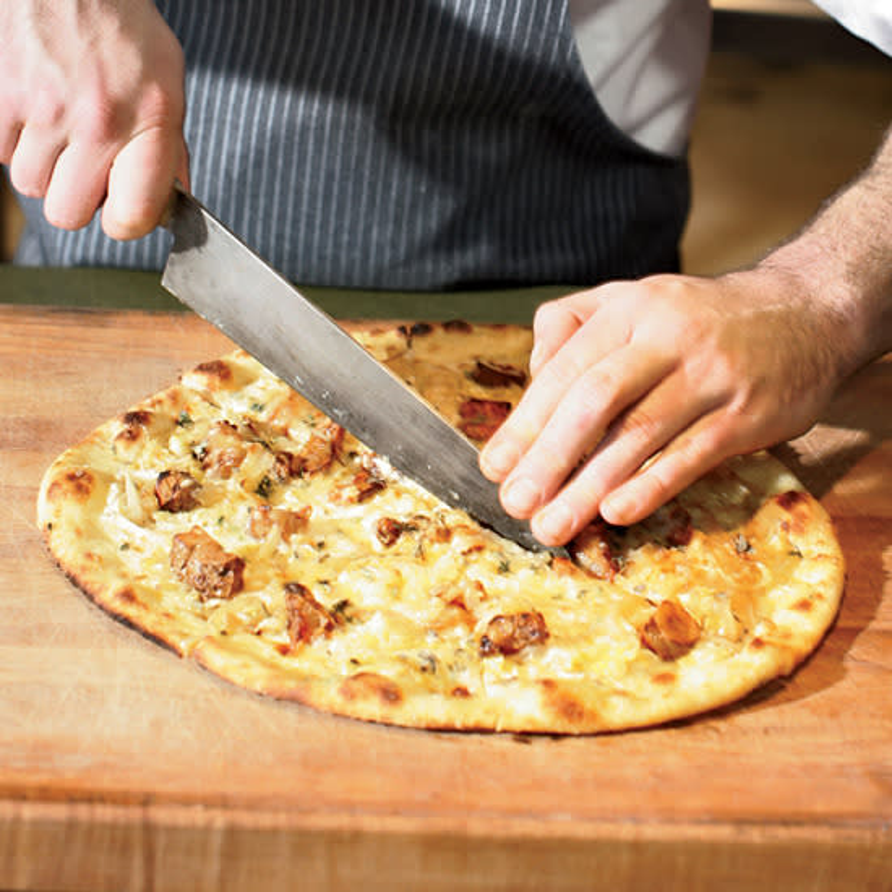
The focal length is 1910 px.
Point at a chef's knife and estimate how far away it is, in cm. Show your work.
Location: (325, 364)
Edge pixels: (166, 224), (542, 548)
Size in the image = sqrt((542 - 166)**2 + (548 - 224)**2) = 496 px
Actual size ~ 20.3 cm
Distance from the camera = focal length * actual size / size in the image = 1910 * 20.3 / 496 = 78.2 cm
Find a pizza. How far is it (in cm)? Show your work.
Location: (420, 568)
Edge pixels: (44, 497), (829, 620)
Size in the image = sqrt((829 - 44)**2 + (620 - 497)**2) = 795 px
Actual size ~ 31.5 cm
Distance from the camera = focal length * actual size / size in the image = 1910 * 31.5 / 795 = 75.7 cm
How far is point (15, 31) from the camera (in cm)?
78.9
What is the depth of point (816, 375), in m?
0.790
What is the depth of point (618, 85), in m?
0.979
